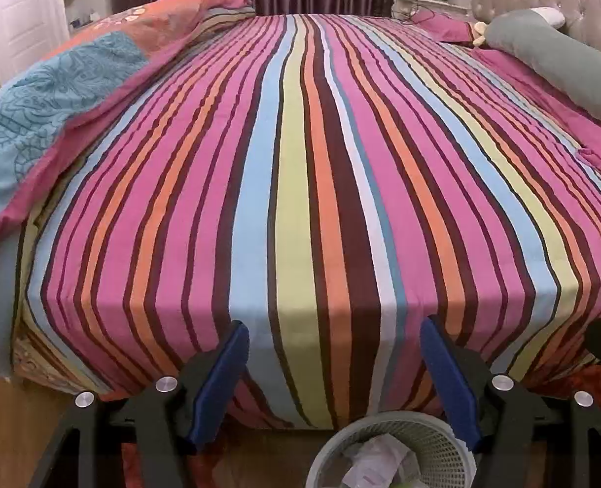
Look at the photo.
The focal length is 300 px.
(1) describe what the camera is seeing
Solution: A bed with a colorful striped sheet and bunched-up bedding fills most of the view, with a pale mesh basket on the floor in front of it and two dark gripper fingers with blue pads at the bottom.
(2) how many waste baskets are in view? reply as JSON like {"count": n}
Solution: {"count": 1}
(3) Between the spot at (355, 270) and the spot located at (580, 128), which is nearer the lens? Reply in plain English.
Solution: I'd say the spot at (355, 270).
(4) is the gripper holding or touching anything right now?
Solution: No, the gripper looks empty, with its fingers open and nothing between them.
